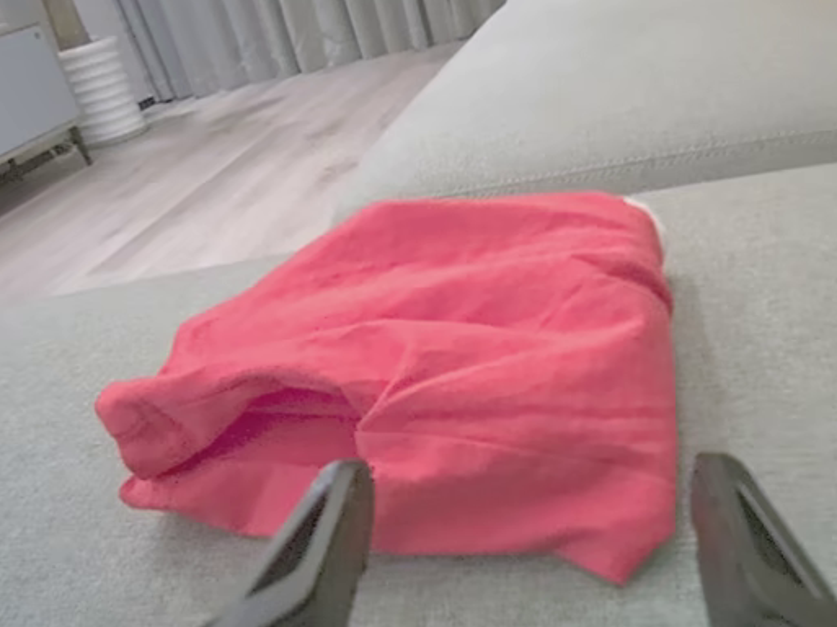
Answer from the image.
From the lens, the red garment at (442, 350) is about 20.9 cm away.
Width-wise, the red garment at (442, 350) comes in at 15.8 cm.
